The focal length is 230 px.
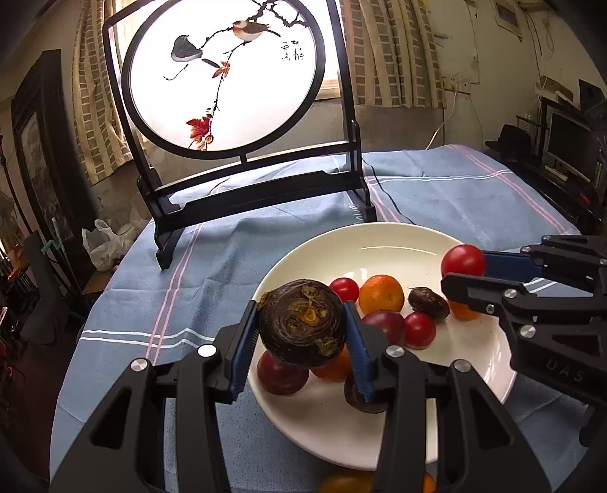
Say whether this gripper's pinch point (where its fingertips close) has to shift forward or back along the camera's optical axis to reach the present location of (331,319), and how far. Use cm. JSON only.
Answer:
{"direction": "back", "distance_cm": 2.9}

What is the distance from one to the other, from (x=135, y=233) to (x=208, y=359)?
1219 millimetres

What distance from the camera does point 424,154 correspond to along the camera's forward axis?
521mm

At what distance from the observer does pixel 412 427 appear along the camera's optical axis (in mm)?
41

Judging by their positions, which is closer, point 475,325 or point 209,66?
point 475,325

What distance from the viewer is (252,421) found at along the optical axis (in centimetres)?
15.1

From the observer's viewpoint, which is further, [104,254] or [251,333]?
[104,254]

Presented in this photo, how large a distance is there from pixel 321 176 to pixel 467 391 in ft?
1.15

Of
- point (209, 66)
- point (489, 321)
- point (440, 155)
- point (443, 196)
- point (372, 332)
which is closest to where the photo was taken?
point (372, 332)

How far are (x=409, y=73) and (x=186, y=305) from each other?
1.01m

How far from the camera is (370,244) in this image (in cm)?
26.9

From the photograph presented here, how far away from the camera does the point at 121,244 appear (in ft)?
2.82

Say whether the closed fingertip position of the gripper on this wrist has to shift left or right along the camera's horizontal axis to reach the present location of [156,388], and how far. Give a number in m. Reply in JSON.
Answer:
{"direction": "left", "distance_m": 0.051}

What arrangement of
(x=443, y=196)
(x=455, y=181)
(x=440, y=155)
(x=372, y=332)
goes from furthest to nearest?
(x=440, y=155), (x=455, y=181), (x=443, y=196), (x=372, y=332)

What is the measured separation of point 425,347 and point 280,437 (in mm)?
144

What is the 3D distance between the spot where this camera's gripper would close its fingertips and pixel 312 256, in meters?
0.13

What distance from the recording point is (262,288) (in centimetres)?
22.4

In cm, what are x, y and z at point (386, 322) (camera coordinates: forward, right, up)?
(15.6, 6.3, -5.3)

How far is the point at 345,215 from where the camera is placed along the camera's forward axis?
36.4 centimetres

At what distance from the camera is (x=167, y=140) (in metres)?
0.28

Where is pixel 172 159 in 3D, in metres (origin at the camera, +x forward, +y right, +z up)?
(0.959, -0.626, 0.441)

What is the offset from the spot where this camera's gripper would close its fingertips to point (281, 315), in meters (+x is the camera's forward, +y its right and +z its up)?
(-0.031, -0.008, 0.006)

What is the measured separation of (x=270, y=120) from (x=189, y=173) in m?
0.89

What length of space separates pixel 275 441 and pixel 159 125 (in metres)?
0.40

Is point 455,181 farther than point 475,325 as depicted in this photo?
Yes

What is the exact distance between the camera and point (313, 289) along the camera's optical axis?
11.0cm

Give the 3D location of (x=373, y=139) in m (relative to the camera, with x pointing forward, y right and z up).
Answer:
(0.964, 0.339, 0.511)
